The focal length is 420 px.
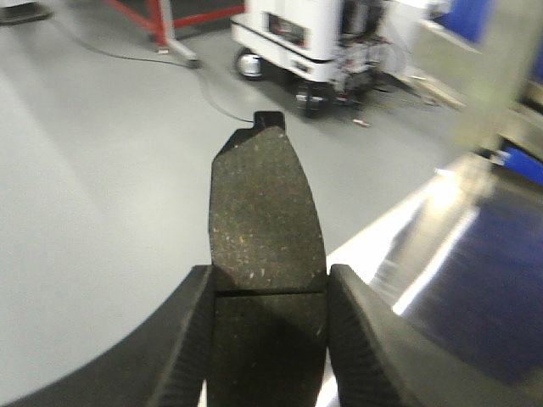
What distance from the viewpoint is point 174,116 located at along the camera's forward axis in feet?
7.043

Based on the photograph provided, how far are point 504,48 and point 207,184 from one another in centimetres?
134.6

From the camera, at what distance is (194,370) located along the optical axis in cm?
8.8

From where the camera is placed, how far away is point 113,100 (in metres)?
2.250

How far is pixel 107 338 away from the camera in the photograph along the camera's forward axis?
1224mm

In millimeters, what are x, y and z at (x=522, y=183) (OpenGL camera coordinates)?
(329, 11, -555)

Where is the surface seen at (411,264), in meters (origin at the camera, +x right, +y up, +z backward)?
(0.149, -0.077, -0.446)

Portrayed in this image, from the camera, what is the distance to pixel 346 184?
1.783 meters

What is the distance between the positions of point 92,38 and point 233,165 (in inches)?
124.30

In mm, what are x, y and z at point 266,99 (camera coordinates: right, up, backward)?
(-25, 504, -2295)

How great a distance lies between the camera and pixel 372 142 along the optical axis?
2.019 meters

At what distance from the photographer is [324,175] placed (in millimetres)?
1827

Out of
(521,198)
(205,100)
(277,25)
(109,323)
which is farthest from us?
(205,100)

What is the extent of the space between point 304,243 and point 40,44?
126.40 inches

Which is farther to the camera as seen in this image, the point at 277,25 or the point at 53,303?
the point at 277,25

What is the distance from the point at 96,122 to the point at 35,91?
1.725 feet

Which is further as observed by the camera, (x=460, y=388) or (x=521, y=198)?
(x=521, y=198)

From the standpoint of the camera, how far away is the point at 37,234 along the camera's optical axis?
1521 millimetres

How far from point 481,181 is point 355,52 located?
65.01 inches

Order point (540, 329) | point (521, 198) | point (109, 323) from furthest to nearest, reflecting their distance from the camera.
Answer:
1. point (109, 323)
2. point (521, 198)
3. point (540, 329)

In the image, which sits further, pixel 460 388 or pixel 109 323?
pixel 109 323

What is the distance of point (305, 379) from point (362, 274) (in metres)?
0.325

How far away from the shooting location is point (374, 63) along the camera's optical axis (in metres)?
2.202
